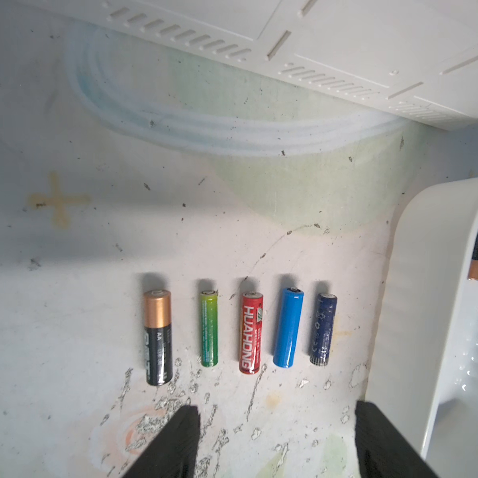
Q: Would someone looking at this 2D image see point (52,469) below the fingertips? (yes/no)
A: Yes.
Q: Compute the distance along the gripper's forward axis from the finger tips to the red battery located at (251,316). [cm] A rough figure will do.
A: 7
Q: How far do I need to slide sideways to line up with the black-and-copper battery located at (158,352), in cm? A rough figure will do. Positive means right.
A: -6
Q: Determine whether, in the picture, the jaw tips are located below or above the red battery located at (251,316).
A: Below.
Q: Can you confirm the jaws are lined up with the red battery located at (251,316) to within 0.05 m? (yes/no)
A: Yes.
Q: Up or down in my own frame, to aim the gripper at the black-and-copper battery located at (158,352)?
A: down
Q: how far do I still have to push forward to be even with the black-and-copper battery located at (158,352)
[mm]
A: 44
